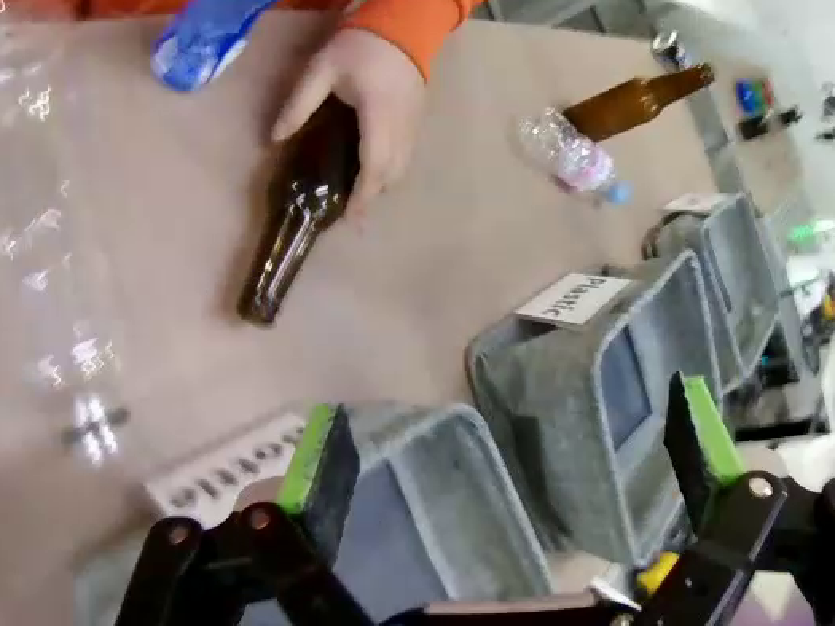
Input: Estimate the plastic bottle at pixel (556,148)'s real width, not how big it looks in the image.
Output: 5.5cm
